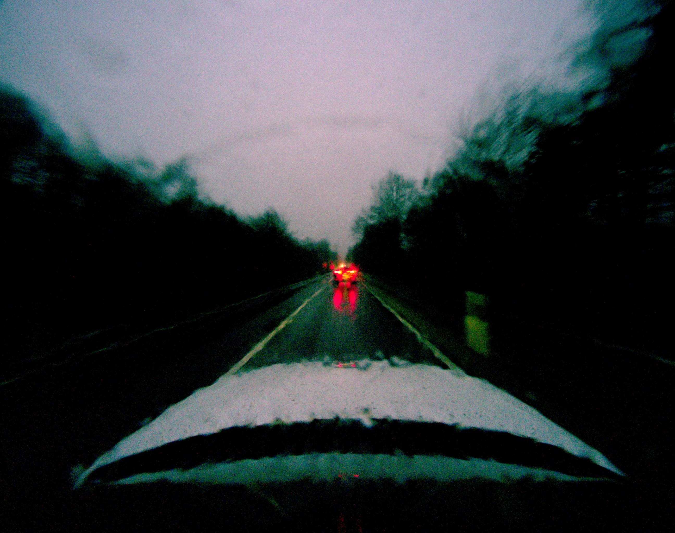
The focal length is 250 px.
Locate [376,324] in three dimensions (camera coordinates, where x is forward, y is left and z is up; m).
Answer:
(6.62, -0.90, -1.53)

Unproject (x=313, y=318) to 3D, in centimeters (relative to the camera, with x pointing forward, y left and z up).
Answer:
(748, 85, -155)

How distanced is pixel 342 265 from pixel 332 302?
3.00 meters

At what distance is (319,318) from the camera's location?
762cm

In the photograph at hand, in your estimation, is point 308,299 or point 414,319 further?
point 308,299

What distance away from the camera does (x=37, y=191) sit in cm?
1137

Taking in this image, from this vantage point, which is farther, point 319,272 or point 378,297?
point 319,272

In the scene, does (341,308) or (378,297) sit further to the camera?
(341,308)

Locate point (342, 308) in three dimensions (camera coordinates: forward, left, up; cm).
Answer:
(1992, -4, -340)

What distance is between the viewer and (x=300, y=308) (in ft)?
30.3

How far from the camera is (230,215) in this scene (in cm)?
2466

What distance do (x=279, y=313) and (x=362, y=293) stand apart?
12.0 metres

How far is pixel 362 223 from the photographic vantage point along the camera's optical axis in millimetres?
41518

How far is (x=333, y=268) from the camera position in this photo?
20.2 meters

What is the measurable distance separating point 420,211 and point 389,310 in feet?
63.8

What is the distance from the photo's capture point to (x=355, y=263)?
66.1ft

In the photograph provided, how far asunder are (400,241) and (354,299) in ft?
84.4

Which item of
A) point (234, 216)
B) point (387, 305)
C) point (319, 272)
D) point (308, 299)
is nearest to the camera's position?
point (387, 305)

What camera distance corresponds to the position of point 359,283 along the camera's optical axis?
65.9ft

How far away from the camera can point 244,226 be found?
33928 millimetres

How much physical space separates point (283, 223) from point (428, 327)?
39216 mm

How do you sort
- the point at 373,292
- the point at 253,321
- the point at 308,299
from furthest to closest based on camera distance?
the point at 373,292 > the point at 308,299 > the point at 253,321

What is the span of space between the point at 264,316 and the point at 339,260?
41.5 ft
